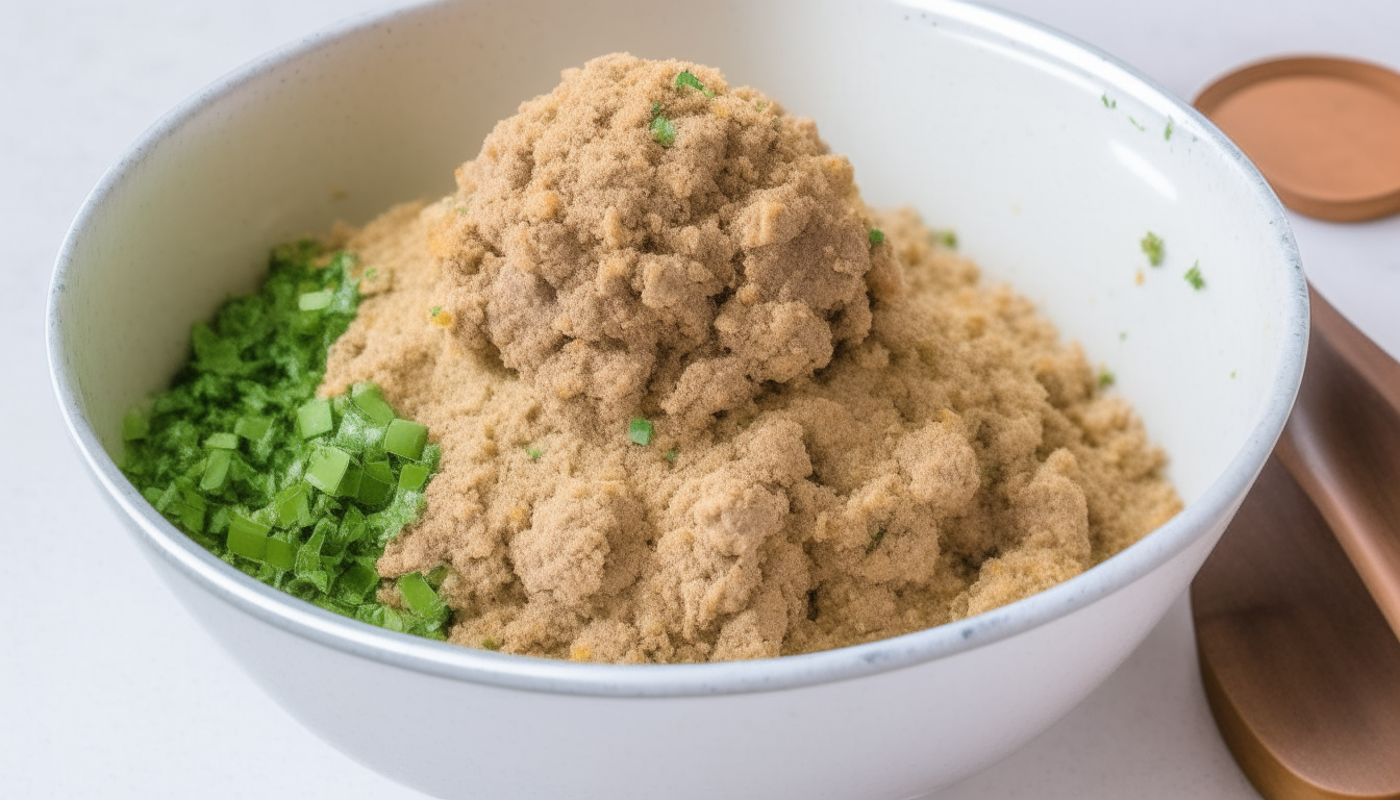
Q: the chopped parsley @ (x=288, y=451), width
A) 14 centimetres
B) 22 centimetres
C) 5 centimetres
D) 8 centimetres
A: C
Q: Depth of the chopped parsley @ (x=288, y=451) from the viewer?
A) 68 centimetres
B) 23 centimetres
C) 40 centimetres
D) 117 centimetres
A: C
